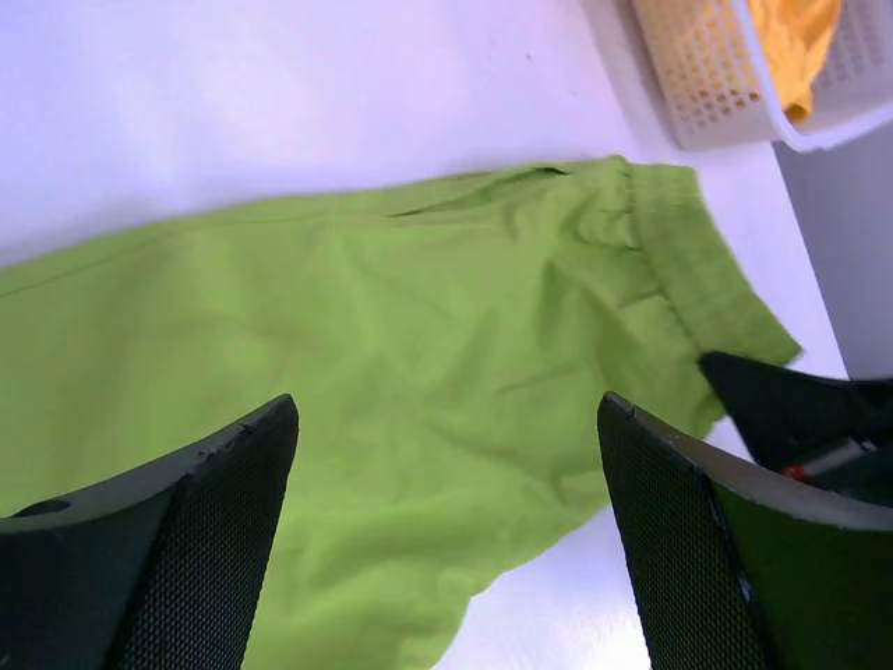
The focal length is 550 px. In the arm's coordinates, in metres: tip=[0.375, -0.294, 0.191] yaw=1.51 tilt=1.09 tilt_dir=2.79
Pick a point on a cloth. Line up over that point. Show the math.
Cloth: pixel (448, 324)
Where the gripper would land: (298, 409)
Error right in the image: about 0.091 m
Error up in the image: about 0.053 m
Image right, in the arm's axes = (cos(yaw), sin(yaw)) = (cos(1.51), sin(1.51)) = (0.061, 0.998)
Image up, in the arm's axes = (-sin(yaw), cos(yaw)) = (-0.998, 0.061)
Move = error right * image right + error up * image up = 0.091 * (0.061, 0.998) + 0.053 * (-0.998, 0.061) = (-0.047, 0.094) m
Goal = tip + move = (0.375, -0.294) + (-0.047, 0.094) = (0.328, -0.200) m
Distance to move = sqrt((-0.047)^2 + 0.094^2) = 0.105 m
Already lined up (within 0.02 m)? 0.105 >= 0.02, so no
